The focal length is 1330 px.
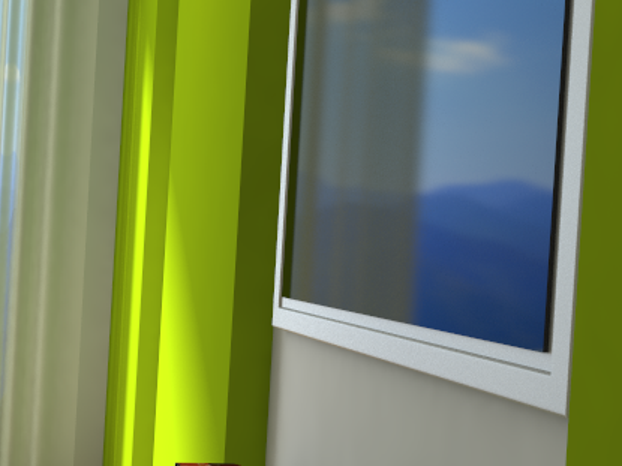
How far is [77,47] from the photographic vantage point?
17.7 ft

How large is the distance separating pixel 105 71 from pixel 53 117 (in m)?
0.34

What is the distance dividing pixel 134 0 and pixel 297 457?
9.66 feet

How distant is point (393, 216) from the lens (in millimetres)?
2266

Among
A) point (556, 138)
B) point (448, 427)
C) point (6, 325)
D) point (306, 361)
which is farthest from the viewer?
point (6, 325)

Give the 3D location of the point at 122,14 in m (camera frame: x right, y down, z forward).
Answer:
(-0.79, -0.91, 5.58)

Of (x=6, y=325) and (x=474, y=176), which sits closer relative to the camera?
(x=474, y=176)

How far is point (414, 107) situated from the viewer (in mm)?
2197

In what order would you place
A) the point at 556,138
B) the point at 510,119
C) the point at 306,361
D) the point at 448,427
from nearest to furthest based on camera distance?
the point at 556,138
the point at 510,119
the point at 448,427
the point at 306,361

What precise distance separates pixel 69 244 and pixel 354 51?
3.07 meters

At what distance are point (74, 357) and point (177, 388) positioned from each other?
1.64 meters

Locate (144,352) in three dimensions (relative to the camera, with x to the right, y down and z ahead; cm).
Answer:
(-59, 43, 471)

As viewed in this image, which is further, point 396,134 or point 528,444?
point 396,134

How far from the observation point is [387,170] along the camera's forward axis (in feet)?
7.59

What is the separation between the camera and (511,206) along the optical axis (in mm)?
1787

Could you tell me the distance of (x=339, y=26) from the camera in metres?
2.67

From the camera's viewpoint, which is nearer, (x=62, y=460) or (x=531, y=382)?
(x=531, y=382)

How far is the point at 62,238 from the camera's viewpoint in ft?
17.7

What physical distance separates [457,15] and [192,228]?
6.07ft

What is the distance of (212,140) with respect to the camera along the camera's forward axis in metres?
3.55

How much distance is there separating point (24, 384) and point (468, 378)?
377 cm

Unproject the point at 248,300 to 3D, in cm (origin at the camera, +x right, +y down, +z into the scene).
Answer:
(-15, 16, 318)

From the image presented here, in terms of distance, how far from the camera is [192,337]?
3665mm
